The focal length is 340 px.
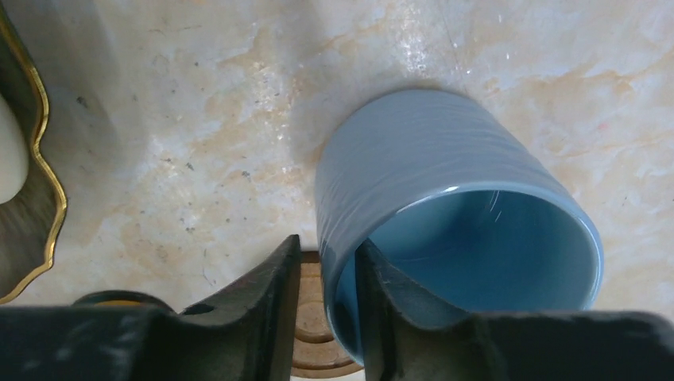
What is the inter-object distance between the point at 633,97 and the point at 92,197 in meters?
0.286

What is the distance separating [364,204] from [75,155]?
0.163 metres

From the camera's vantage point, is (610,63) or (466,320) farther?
(610,63)

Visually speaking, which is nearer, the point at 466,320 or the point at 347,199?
the point at 466,320

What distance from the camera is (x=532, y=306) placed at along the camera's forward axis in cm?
12.9

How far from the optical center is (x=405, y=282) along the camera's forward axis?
9.3 centimetres

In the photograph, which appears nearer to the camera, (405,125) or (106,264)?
(405,125)

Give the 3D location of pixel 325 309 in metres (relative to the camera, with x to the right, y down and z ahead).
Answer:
(-0.004, 0.040, 0.116)

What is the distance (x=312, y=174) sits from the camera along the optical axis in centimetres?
18.4

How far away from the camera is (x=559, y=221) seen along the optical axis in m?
0.113

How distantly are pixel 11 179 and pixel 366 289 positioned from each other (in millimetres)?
155

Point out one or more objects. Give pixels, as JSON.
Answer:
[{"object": "light blue mug", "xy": [446, 198]}]

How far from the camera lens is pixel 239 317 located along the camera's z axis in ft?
0.210

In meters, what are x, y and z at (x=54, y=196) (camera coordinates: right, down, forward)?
(-0.122, 0.002, 0.147)

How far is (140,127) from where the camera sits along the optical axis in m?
0.170

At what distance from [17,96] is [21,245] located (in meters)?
0.082

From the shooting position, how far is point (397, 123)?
133 mm

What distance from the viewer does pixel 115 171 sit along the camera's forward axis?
0.594ft
